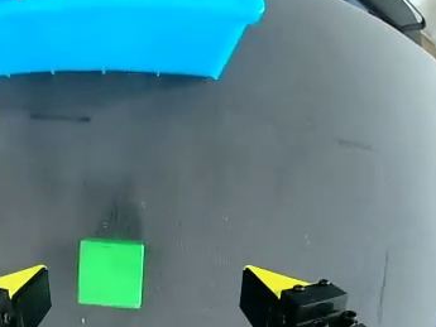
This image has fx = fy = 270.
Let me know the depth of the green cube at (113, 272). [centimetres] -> 10.1 cm
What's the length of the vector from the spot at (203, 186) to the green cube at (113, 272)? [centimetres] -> 6.9 cm
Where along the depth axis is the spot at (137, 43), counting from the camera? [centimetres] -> 12.5 cm
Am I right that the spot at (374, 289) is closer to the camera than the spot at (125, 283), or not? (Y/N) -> N
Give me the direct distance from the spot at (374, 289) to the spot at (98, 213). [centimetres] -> 21.0 cm
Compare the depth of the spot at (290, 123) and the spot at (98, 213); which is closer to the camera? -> the spot at (98, 213)
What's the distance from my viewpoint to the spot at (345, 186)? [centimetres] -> 17.8 cm
